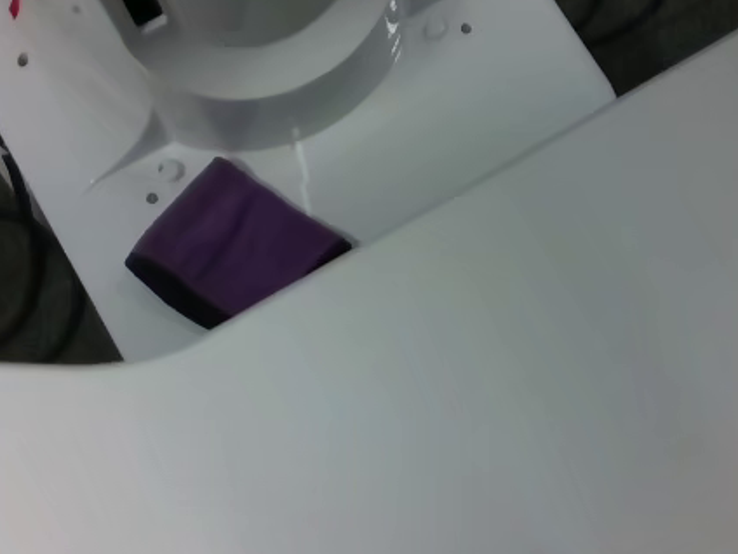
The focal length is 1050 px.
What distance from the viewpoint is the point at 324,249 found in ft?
2.363

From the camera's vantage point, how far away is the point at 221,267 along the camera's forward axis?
71.5 centimetres

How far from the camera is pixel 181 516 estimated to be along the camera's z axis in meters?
0.203

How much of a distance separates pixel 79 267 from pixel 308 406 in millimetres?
580

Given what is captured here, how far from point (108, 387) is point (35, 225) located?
2.936ft

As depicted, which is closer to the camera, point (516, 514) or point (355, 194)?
point (516, 514)

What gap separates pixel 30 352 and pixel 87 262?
1.052 feet

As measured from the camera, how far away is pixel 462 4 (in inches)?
30.63

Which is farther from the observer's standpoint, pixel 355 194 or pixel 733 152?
pixel 355 194

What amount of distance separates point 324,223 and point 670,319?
56.1 cm

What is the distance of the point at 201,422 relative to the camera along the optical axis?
207mm

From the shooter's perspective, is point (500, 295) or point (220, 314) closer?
point (500, 295)

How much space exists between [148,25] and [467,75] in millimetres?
257

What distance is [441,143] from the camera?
0.764m

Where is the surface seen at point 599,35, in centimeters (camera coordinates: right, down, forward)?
(23.1, -24.2, 105.2)

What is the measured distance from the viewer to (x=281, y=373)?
0.209 m

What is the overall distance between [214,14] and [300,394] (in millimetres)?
453

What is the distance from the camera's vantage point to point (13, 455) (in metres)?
0.206

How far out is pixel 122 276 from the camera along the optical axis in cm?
74.7

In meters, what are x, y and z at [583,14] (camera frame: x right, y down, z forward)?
(0.216, -0.264, 1.058)

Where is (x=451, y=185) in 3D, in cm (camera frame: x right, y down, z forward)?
(6.0, -6.7, 76.3)
